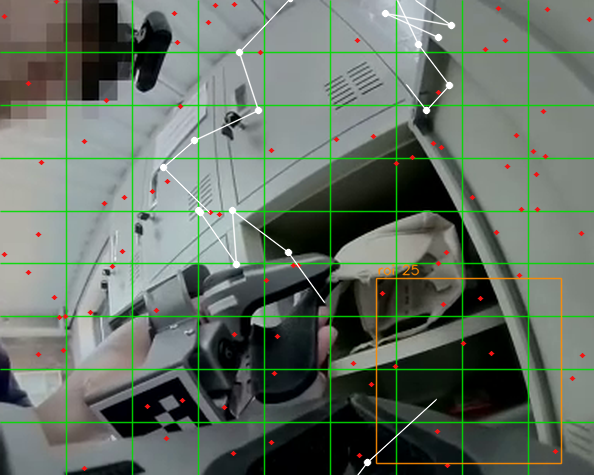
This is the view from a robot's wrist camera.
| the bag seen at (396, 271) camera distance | 17.2 cm |
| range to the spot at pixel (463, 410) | 29.1 cm |
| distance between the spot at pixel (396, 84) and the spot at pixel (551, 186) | 22.4 cm |
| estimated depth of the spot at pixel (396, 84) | 24.4 cm |
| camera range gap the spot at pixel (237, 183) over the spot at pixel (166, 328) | 22.7 cm |
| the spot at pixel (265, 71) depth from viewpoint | 40.6 cm |
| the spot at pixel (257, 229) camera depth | 33.6 cm |
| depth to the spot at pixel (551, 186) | 8.1 cm |
